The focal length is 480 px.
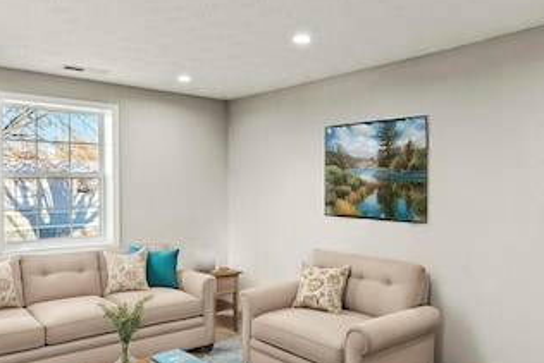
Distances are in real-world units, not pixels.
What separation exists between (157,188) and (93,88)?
4.01ft

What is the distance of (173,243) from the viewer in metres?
5.37

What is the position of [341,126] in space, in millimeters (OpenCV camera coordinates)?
(649, -506, 4463)

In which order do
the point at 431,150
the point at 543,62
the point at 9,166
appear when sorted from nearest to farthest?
the point at 543,62, the point at 431,150, the point at 9,166

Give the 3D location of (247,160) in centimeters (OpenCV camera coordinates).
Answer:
(-29, -23, 558)

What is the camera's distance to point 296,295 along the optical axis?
3948 mm

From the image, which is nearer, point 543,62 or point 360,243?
point 543,62

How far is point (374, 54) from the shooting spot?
150 inches

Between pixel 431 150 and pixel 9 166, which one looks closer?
pixel 431 150

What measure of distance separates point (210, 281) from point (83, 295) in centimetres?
112

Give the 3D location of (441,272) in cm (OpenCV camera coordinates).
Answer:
(130, 70, 365)

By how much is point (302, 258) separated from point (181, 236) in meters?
1.46

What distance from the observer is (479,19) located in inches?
118

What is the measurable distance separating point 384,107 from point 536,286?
181 cm

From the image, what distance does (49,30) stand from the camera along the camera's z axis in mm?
3234

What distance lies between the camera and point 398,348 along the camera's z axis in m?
3.12

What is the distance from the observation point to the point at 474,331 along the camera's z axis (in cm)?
345

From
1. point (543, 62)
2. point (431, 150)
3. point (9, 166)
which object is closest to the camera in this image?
point (543, 62)

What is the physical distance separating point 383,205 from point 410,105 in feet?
2.81

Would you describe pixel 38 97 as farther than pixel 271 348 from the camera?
Yes

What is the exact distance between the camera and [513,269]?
325 cm

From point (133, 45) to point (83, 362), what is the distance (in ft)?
7.94

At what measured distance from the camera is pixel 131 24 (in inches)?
124
